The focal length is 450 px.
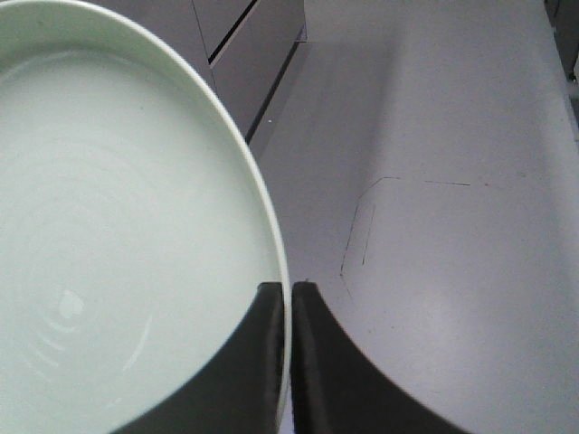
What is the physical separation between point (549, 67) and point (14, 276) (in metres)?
2.298

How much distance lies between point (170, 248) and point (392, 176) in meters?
1.531

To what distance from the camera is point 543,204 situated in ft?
4.715

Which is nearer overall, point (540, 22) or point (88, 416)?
point (88, 416)

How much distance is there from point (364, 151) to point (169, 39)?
0.882m

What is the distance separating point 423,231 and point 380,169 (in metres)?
0.333

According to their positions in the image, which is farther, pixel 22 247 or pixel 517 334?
pixel 517 334

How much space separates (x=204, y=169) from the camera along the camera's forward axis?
159 millimetres

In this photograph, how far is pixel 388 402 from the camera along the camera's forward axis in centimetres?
6.6

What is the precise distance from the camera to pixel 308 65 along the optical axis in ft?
7.558

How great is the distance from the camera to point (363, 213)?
4.980 feet

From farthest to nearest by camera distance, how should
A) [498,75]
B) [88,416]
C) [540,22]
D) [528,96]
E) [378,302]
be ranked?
1. [540,22]
2. [498,75]
3. [528,96]
4. [378,302]
5. [88,416]

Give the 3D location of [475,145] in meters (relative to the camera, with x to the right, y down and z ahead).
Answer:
(0.709, -0.211, 1.687)

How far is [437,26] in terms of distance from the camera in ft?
7.878

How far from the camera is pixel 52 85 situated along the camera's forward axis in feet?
0.541

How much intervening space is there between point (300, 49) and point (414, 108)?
831 millimetres

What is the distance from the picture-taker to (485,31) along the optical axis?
90.41 inches

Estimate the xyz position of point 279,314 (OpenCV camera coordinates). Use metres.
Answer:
(-0.002, 0.025, 0.097)

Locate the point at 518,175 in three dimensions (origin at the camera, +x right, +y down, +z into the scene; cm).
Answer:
(79.7, -8.7, 154.2)

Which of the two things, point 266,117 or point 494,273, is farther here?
point 266,117

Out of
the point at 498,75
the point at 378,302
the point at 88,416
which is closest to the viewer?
the point at 88,416

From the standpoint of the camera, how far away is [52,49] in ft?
0.527

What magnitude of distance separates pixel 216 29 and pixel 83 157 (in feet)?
4.520
